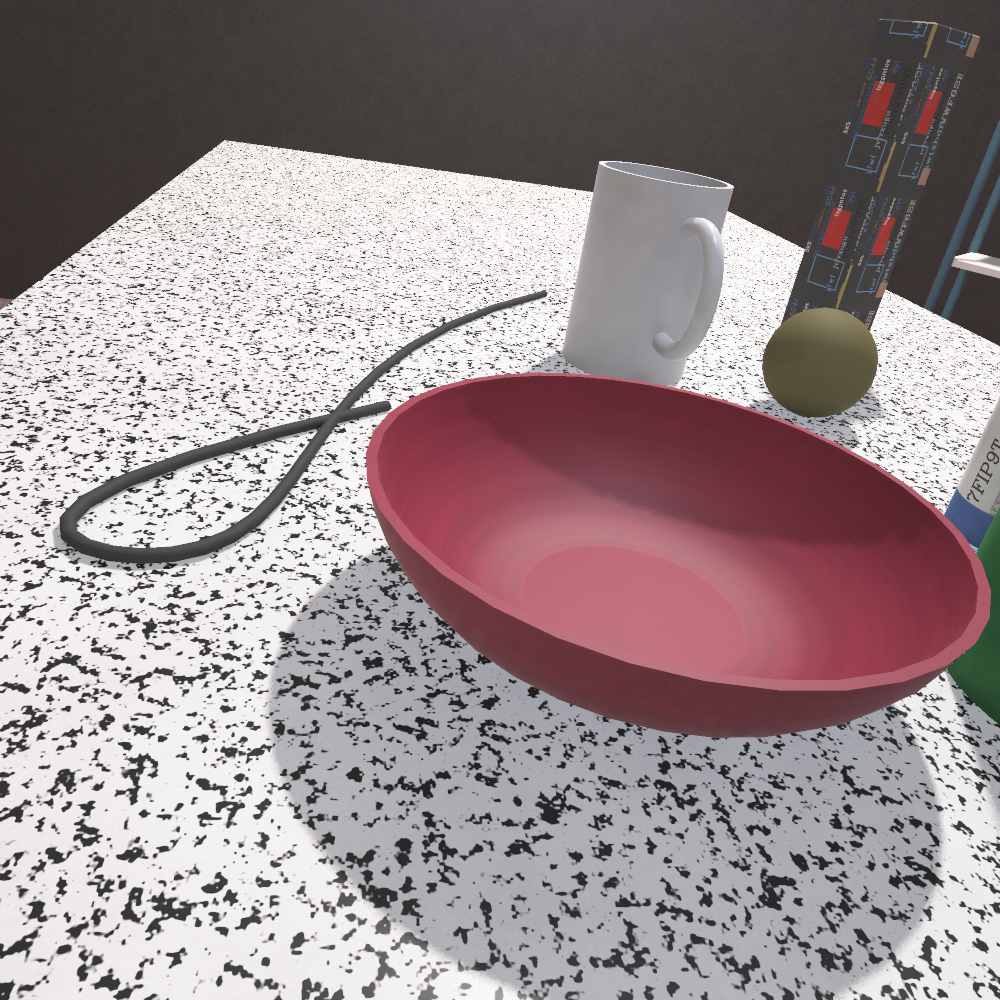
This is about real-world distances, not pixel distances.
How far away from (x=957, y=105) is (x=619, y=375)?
127.75 inches

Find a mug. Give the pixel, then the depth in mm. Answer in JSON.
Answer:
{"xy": [647, 272], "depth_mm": 412}

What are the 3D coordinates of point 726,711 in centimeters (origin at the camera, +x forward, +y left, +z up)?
(16.1, -4.5, -4.2)

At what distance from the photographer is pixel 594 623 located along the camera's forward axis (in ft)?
0.78

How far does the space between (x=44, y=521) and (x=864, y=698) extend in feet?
0.76

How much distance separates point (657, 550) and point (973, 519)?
5.74 inches

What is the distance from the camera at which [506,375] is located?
0.938 ft

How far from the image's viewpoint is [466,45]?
2.73 m

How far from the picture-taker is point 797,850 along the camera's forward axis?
0.596 feet

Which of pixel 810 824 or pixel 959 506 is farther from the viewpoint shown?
pixel 959 506

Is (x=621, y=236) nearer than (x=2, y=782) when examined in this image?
No

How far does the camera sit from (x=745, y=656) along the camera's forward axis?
23.5 centimetres

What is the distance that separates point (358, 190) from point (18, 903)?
2.649ft

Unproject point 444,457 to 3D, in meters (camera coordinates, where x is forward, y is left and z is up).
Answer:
(0.265, 0.018, 0.014)

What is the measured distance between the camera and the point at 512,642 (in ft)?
0.55

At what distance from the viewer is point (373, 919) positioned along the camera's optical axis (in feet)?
0.50

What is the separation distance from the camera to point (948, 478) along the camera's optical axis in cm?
39.0

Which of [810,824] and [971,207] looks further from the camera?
[971,207]

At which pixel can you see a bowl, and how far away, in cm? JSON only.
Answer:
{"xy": [671, 553], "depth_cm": 28.0}
